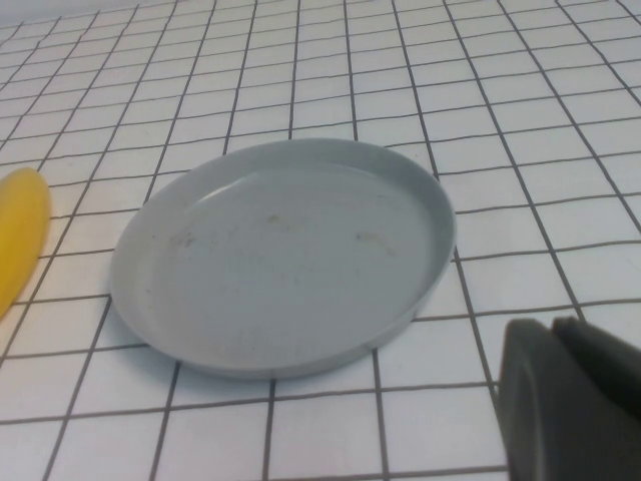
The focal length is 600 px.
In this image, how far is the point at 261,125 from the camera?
0.45 meters

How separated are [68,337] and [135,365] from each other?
46 millimetres

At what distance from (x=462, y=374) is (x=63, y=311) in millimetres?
211

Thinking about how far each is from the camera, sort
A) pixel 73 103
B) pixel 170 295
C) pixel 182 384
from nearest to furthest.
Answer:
pixel 182 384
pixel 170 295
pixel 73 103

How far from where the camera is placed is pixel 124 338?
30.9cm

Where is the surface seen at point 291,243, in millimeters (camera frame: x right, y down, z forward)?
(-12, -2, 348)

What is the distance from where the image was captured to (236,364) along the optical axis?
0.29 meters

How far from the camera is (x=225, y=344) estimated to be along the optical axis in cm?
29.7

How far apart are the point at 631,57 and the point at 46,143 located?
0.46 meters

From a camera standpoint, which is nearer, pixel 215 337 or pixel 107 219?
pixel 215 337

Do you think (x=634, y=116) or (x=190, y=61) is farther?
(x=190, y=61)

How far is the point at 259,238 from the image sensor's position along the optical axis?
35.4 centimetres

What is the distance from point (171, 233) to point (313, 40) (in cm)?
27.5

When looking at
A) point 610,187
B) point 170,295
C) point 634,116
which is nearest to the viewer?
point 170,295

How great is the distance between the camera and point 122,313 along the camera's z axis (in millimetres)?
302

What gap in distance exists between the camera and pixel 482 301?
302mm

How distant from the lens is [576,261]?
0.32 meters

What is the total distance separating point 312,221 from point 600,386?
27.6 centimetres

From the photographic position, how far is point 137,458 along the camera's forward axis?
0.26 m

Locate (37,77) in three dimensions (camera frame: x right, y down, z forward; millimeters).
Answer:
(-256, -158, 567)

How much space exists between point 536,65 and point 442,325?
0.28 meters

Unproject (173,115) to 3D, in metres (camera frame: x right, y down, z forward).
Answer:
(-0.109, -0.104, 0.478)
